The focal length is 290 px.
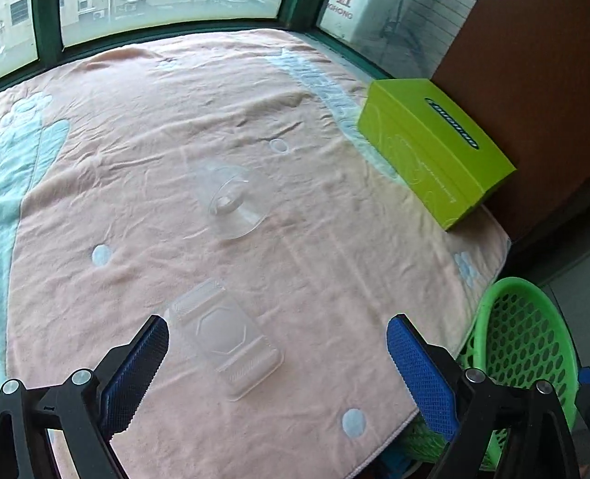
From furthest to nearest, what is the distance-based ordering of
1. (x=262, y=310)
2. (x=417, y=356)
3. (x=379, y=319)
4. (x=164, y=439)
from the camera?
(x=379, y=319), (x=262, y=310), (x=164, y=439), (x=417, y=356)

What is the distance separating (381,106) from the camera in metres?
0.343

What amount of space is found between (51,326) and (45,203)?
0.130 m

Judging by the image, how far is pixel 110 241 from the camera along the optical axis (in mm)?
210

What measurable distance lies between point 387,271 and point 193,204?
0.654 ft

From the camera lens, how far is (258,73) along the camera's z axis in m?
0.423

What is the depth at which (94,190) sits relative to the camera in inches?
8.99

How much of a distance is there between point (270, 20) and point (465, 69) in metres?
0.538

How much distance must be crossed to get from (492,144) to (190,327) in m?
0.443

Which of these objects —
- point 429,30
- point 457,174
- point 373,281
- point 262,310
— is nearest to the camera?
point 262,310

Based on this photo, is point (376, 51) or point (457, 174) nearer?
point (457, 174)

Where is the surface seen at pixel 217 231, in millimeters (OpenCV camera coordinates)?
(-68, -7, 246)

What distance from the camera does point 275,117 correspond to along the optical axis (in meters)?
0.359

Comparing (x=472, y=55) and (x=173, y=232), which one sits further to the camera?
(x=472, y=55)

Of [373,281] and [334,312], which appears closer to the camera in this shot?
[334,312]

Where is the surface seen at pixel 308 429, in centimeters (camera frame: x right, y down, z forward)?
(1.3, 14.1, 17.8)

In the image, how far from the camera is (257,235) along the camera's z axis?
0.256 m

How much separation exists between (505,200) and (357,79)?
1.228 feet

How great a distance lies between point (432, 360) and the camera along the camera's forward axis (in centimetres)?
7.9

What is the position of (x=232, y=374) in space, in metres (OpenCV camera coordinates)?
(-0.044, 0.098, 0.187)

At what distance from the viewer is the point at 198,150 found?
0.290 meters

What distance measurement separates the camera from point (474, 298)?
0.949ft

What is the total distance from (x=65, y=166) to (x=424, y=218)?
432 mm
